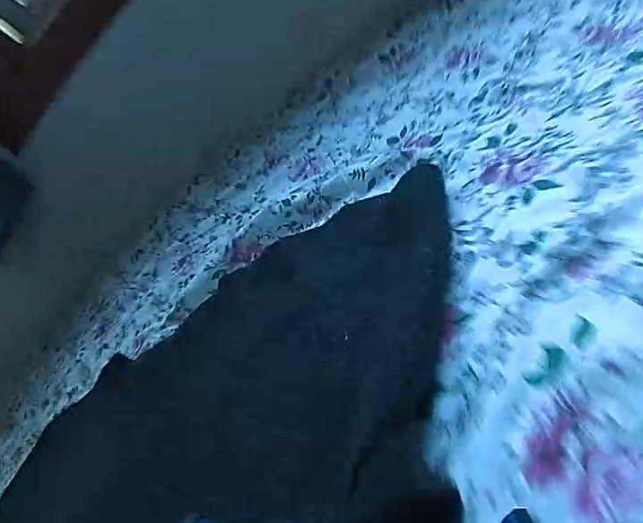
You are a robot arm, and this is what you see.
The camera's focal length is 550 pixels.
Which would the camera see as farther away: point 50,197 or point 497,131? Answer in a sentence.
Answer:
It's point 50,197.
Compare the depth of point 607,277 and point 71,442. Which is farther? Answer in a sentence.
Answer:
Point 71,442 is deeper.
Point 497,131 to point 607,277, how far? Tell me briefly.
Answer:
14.4cm or so.
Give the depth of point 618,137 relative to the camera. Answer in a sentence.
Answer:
Point 618,137 sits about 23.0cm away.
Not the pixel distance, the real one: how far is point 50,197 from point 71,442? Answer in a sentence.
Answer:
They're about 44.3cm apart.
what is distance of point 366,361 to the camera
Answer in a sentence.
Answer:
It's about 23.2cm away.
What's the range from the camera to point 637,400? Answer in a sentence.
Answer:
It's about 14.5cm away.
